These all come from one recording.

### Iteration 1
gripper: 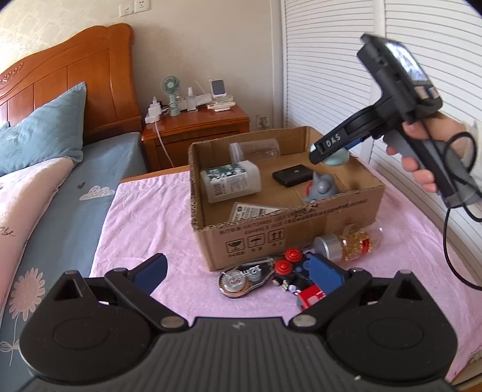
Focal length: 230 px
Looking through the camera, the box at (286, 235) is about 10.1 inches away.

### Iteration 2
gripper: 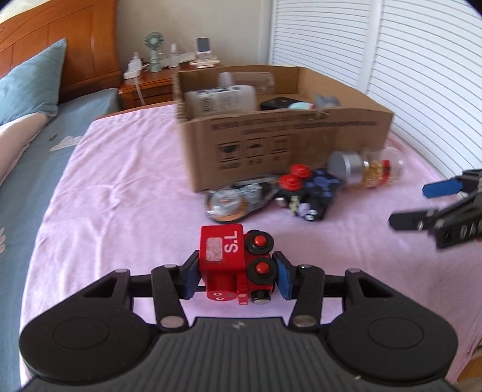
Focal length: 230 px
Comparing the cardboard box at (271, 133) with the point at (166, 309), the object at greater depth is the cardboard box at (271, 133).
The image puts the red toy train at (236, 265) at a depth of 4.9 inches.

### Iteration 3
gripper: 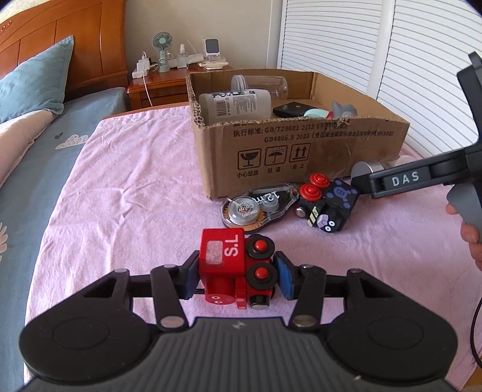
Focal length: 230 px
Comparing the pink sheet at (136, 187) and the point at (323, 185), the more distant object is the pink sheet at (136, 187).
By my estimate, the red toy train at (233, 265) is 5.0 inches from the camera.
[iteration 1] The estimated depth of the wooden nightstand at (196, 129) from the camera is 35.5 inches.
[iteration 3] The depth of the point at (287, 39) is 38.4 inches.

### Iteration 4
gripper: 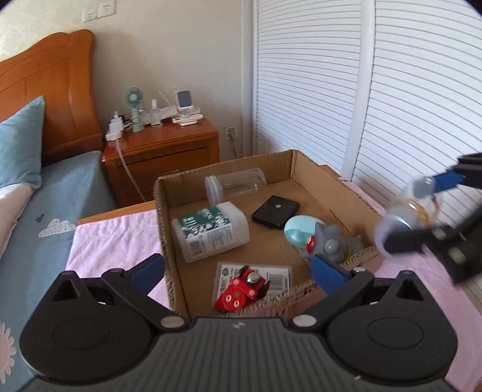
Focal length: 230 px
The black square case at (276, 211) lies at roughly 13.0 inches from the camera.
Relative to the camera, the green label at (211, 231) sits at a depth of 9.8 inches.
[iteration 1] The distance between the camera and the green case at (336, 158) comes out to 8.6 inches.

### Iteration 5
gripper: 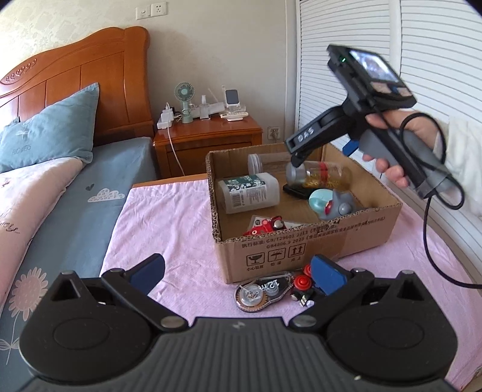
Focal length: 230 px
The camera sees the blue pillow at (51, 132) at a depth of 26.8 inches.
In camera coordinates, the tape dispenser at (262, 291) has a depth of 9.4 inches.

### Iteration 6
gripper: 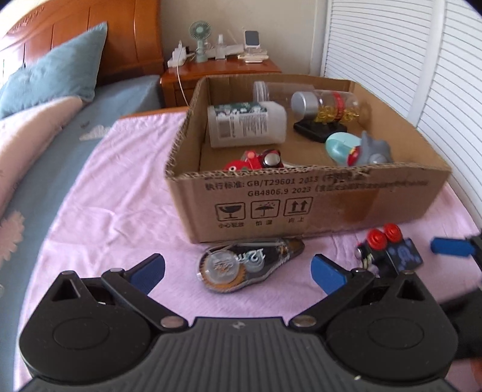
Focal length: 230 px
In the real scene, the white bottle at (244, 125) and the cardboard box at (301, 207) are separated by 4.4 inches, point to point.
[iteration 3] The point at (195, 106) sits 7.3 inches from the camera.
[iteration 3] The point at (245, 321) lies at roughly 2.4 inches from the camera.
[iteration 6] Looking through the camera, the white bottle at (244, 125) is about 8.7 inches away.
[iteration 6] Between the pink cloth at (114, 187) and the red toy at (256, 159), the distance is 7.3 inches.
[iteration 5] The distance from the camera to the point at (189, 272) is 11.0 inches.
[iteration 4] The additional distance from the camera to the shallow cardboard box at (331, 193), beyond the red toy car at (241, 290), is 5.1 inches.
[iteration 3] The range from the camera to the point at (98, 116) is 23.2 inches.
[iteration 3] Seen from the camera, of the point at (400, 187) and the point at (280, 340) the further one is the point at (400, 187).
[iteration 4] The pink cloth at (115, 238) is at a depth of 12.6 inches.
